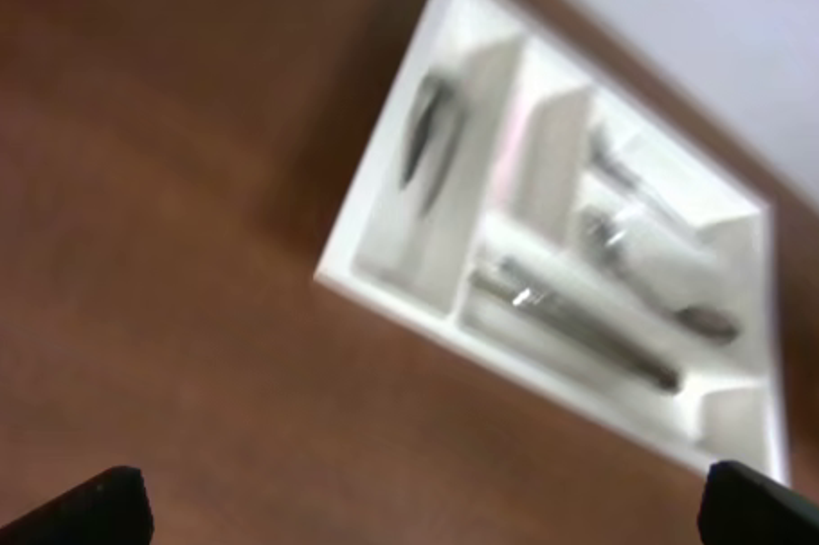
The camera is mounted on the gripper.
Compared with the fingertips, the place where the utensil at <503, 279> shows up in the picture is higher.
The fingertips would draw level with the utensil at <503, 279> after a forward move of 34.0 centimeters.
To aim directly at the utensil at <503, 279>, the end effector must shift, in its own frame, down.
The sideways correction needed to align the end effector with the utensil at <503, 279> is 5.6 centimeters right.
